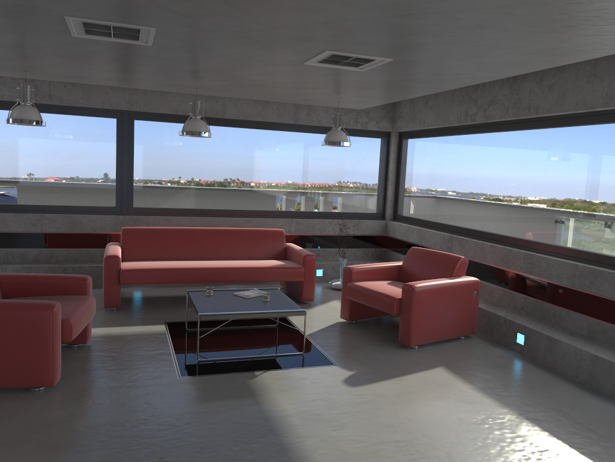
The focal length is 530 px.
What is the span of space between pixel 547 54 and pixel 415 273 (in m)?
3.09

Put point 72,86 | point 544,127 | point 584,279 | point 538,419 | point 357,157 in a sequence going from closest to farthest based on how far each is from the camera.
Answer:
1. point 538,419
2. point 584,279
3. point 544,127
4. point 72,86
5. point 357,157

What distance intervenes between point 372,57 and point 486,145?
3.32 meters

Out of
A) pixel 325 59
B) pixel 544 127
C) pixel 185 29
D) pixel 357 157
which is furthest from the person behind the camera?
pixel 357 157

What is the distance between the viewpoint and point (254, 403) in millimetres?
3982

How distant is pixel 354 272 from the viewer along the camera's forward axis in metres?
6.10

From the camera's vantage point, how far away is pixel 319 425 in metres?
3.69

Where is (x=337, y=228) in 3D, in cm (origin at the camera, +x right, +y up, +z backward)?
(50, 3, -877)

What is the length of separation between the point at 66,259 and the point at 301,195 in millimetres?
3624

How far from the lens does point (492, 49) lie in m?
3.68

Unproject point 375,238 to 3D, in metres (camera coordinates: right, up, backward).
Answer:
(1.15, -0.13, -9.02)

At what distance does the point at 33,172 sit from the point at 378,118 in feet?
17.2

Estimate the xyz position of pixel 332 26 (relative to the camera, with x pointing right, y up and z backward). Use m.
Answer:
(0.15, 1.27, -3.31)

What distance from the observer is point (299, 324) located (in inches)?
239

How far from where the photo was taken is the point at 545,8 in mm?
2769

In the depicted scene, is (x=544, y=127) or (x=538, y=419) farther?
(x=544, y=127)

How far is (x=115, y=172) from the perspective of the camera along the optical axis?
7689 mm

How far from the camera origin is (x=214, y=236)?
7.30 metres

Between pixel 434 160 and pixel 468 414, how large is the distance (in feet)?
15.7

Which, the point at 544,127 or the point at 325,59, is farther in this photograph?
the point at 544,127

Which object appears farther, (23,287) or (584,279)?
(584,279)

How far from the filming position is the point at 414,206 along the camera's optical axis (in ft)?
28.1

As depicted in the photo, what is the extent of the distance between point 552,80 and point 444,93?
202cm
